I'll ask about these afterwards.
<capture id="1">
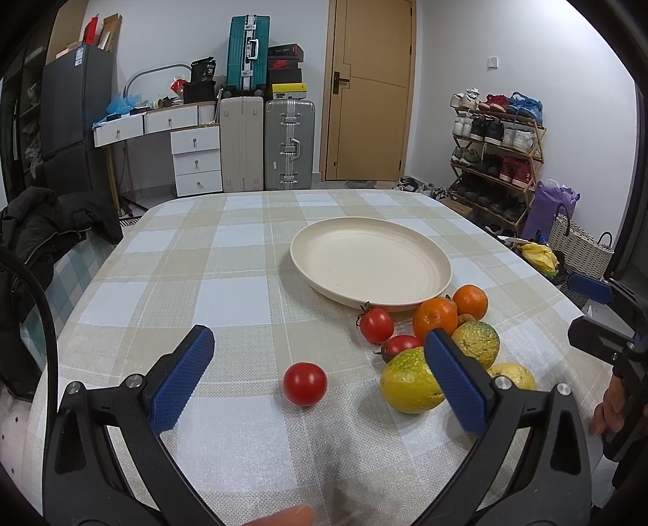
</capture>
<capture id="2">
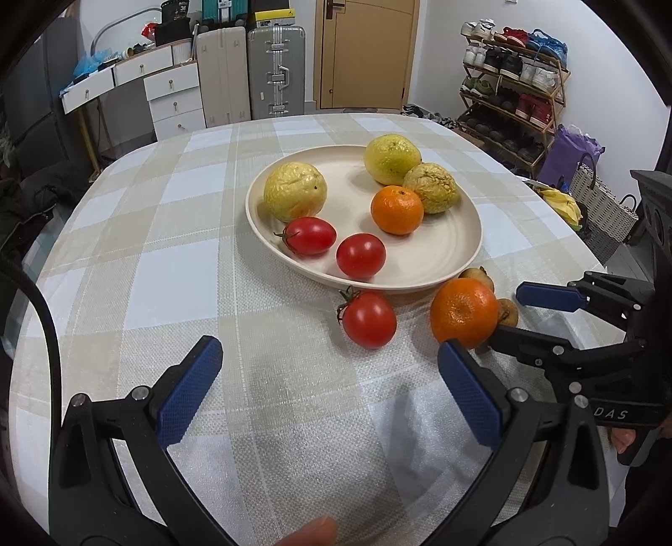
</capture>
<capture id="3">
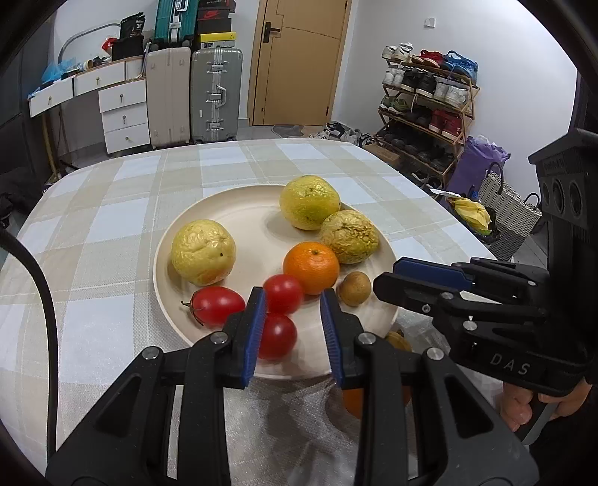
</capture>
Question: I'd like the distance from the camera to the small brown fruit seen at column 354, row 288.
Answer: 20.8 cm.

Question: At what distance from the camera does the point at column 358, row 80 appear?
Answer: 253.9 cm.

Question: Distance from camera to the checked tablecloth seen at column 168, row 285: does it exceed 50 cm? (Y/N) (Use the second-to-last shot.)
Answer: N.

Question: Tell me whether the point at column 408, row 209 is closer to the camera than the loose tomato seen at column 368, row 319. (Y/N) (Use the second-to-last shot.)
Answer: N.

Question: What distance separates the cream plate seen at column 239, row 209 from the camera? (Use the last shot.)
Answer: 30.7 cm.

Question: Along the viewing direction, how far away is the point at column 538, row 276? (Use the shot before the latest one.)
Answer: 23.5 cm.

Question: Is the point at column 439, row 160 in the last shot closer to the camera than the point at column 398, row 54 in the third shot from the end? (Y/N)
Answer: Y.

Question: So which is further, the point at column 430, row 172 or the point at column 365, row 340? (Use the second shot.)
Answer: The point at column 430, row 172.

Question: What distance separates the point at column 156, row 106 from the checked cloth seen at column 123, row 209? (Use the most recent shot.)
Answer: 162.4 cm.

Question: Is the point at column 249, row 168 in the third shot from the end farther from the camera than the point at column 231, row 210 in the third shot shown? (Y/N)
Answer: Y.

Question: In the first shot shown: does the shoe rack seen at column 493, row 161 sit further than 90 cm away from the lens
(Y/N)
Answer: Y.

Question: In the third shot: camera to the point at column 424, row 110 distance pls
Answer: 159.9 cm.

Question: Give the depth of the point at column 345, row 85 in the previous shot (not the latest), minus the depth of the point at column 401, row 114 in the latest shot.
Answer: 67.6 cm.

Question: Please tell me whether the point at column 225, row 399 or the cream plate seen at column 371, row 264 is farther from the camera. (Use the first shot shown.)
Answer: The cream plate seen at column 371, row 264.

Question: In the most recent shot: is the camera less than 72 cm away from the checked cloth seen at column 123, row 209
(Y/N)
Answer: Y.

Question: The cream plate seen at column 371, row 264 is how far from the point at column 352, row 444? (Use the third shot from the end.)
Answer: 28.3 cm.

